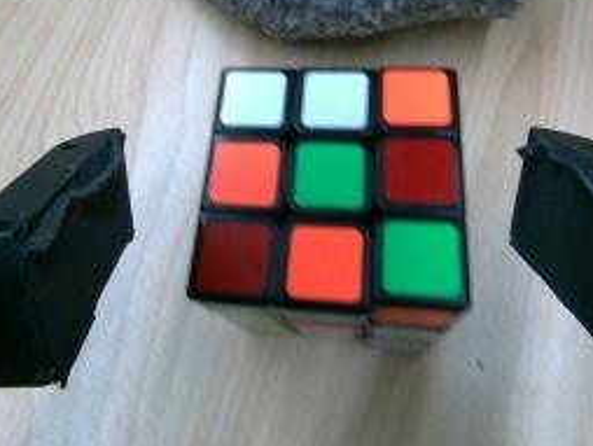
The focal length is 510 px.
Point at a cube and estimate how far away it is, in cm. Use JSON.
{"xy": [330, 176], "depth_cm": 10.7}
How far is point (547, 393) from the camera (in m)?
0.136
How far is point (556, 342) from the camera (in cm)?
14.1
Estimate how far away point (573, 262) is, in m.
0.086
